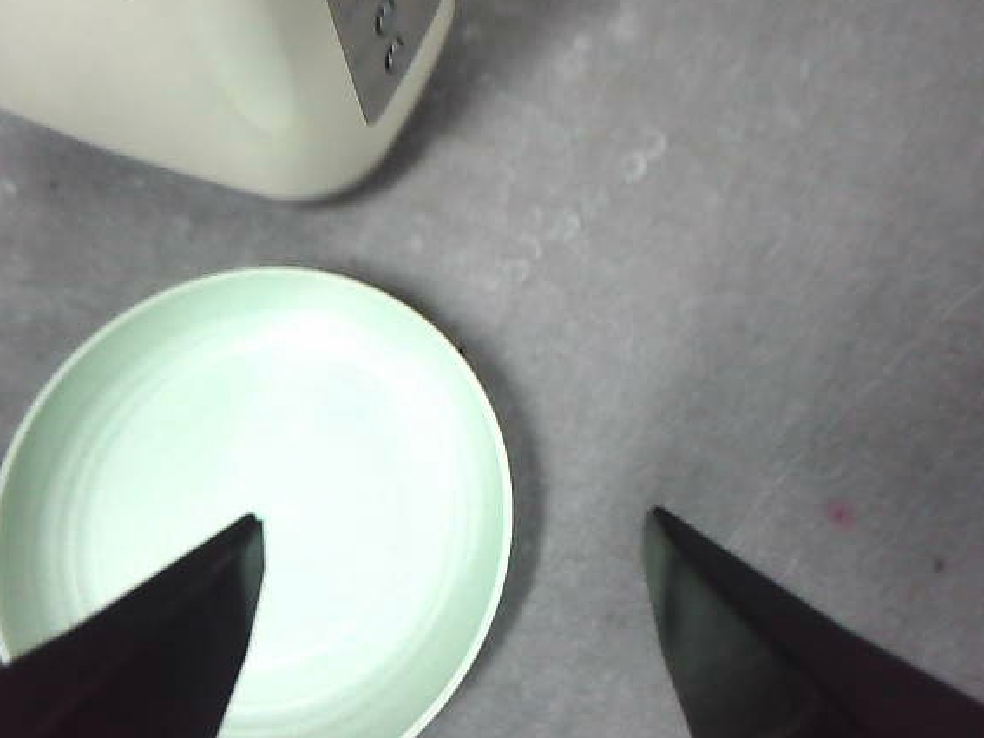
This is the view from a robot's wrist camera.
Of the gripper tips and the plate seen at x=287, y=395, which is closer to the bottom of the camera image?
The gripper tips
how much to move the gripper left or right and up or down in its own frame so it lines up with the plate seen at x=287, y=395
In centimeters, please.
7.1 centimetres left, then 6.8 centimetres down
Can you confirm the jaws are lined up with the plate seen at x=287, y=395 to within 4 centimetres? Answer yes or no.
No
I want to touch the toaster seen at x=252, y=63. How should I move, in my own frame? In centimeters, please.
6.8 centimetres left, then 6.6 centimetres up, then 17.5 centimetres forward
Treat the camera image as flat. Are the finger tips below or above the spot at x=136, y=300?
Below
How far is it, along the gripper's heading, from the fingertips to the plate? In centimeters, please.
About 20.1 centimetres
